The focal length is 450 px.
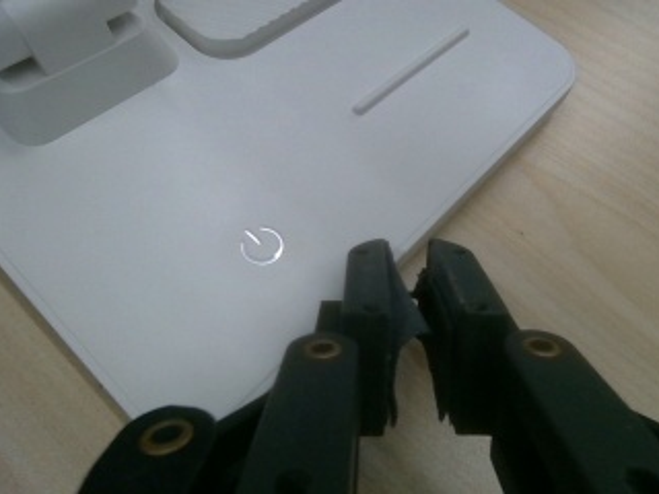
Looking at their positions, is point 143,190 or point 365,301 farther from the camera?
point 143,190

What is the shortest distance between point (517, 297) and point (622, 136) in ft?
0.260

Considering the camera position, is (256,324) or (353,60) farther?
(353,60)

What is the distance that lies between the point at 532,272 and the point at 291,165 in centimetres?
7.4

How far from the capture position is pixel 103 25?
0.114m

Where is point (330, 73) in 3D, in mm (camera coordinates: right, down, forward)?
(1, -53, 137)

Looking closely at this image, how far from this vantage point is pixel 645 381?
11.0 cm

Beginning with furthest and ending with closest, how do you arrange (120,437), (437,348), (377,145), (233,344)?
(377,145) > (233,344) > (437,348) > (120,437)

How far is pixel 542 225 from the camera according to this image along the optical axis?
131mm

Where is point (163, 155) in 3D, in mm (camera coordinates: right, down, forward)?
(-43, -24, 121)

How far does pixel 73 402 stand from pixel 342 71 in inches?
4.46

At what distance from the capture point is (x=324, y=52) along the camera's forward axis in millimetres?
140

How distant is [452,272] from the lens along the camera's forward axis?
81 millimetres

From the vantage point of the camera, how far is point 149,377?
0.096 m

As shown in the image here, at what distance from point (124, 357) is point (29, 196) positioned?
0.159 ft

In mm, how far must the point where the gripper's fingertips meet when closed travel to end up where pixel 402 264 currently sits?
7

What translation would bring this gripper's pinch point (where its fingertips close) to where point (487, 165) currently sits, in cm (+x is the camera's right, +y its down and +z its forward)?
(2.7, -3.0, 1.4)

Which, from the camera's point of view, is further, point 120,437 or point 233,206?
point 233,206

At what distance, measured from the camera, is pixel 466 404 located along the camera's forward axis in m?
0.070

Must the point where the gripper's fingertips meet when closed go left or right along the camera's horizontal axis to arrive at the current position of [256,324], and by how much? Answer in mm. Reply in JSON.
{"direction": "left", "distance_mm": 34}

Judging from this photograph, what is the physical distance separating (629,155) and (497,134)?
55 millimetres

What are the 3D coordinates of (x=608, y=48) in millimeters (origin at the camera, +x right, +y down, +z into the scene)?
(113, -80, 171)

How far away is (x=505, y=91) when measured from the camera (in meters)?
0.138

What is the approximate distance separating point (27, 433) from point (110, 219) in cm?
5.0

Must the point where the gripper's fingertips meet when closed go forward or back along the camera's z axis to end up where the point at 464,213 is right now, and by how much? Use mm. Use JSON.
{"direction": "forward", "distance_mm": 21}

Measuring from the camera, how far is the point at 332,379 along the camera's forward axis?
6.0 cm

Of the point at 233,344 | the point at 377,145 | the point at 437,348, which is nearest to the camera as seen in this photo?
the point at 437,348
